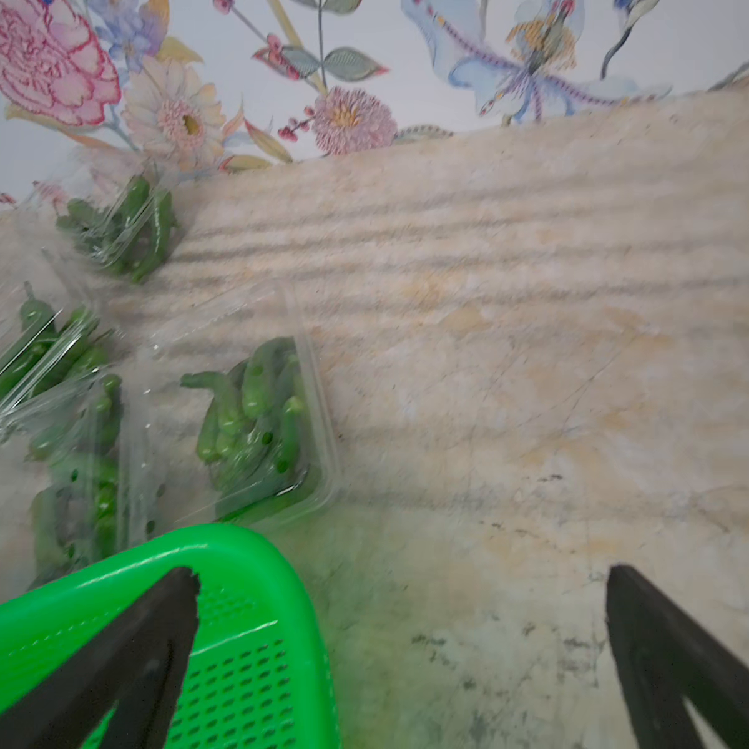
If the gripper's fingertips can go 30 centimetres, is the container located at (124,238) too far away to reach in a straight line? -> Yes
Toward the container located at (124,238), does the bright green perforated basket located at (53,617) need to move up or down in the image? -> up
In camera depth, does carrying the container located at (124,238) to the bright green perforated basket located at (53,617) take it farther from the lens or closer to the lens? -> closer
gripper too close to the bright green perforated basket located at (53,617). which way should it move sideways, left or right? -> right
